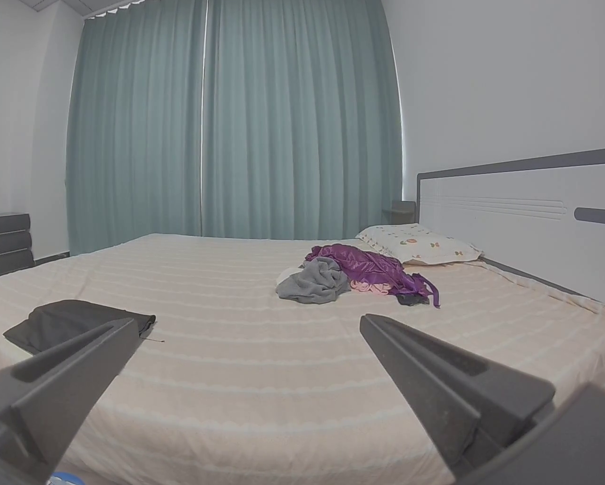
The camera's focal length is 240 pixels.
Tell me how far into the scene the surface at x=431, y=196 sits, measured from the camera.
1.53 meters.

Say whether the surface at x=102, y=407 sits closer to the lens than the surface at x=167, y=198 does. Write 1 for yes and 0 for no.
1

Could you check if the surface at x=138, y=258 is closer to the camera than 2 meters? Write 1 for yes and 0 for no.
1

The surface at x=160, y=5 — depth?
1.45 meters.

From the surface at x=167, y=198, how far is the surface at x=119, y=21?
2.13 meters.

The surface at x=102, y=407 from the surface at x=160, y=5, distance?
3.07 meters.

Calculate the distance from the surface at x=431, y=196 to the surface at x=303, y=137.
1.03 meters.

